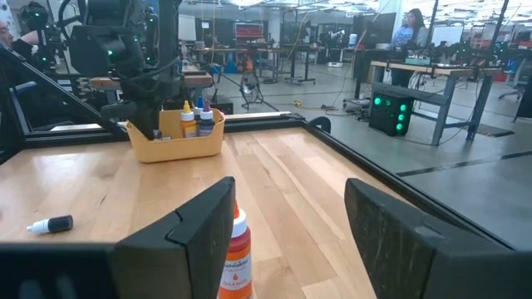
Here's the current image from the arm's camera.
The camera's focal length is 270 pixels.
For the jaws to point directly at the orange bottle at (237, 259), the camera frame direction is down.
The lateral move that lines the hand up with the orange bottle at (237, 259) is 0.037 m to the left.
Along the tool axis, the orange bottle at (237, 259) sits beyond the tool tip by 0.095 m.
